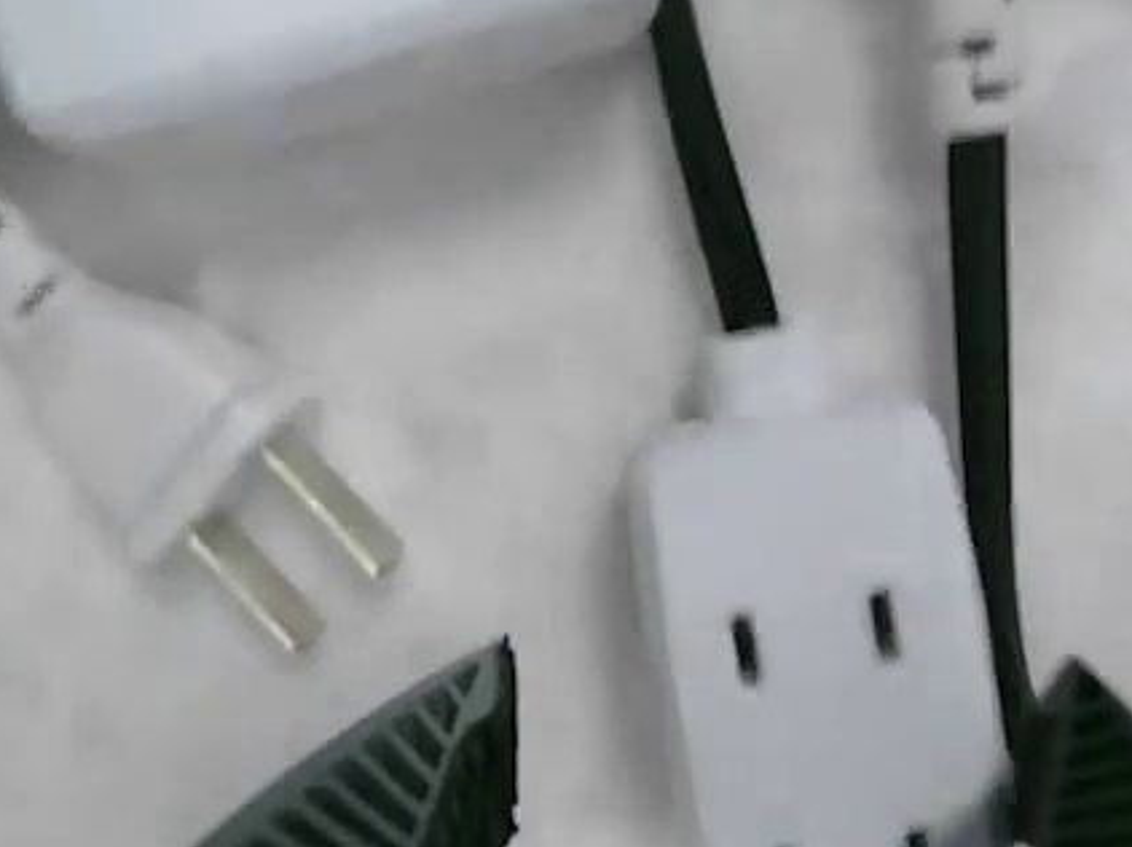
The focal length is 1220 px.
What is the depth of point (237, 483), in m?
0.115
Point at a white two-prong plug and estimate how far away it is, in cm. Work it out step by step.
Position in the image: (151, 406)
Opposite edges: (58, 453), (222, 333)
Size in pixels = sqrt((222 - 58)^2 + (453 - 333)^2) = 203 px
True size ≈ 1.8 cm
Depth = focal length * true size / size in pixels = 1220 * 1.8 / 203 = 10.8 cm
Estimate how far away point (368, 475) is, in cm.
11.5
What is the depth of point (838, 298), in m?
0.108
